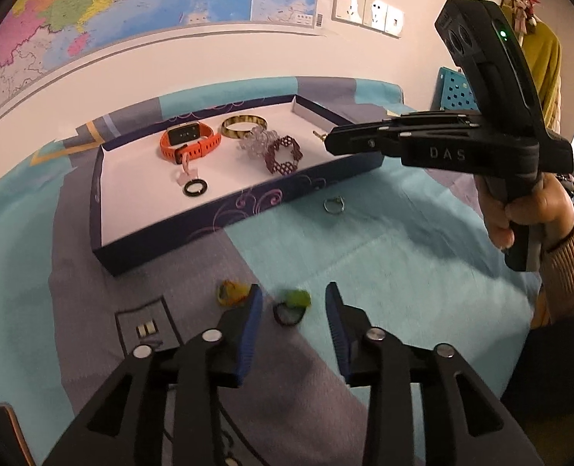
I want to know how far point 262,85 is from the camera.
Answer:
14.0 in
depth from camera for point 157,110
Answer:
11.2 in
Find the depth of point 432,100.
Answer:
27.4 in
Range to point 208,183?
Answer:
8.4 in
Give me the range from the camera to point 358,212.
Answer:
8.0 in
